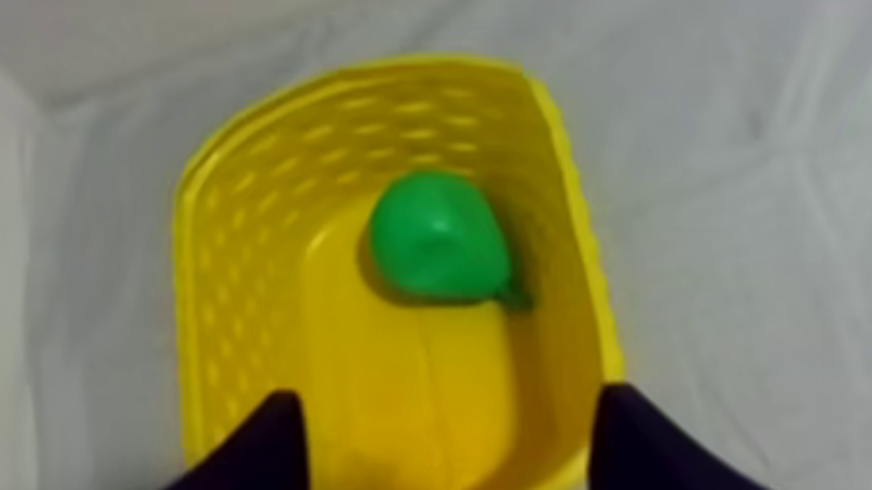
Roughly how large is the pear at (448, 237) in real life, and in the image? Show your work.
Actual span ≈ 7.5 cm
Edge pixels: (369, 237), (504, 237)
Apparent span = 504 - 369 = 135 px
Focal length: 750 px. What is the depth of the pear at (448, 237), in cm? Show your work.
Depth = focal length · actual span / apparent span = 750 · 7.5 / 135 = 41.7 cm
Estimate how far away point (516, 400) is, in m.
0.407
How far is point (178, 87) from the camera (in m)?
0.552
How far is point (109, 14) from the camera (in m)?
0.505
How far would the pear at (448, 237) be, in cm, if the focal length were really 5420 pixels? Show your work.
Depth = focal length · actual span / apparent span = 5420 · 7.5 / 135 = 301.1 cm
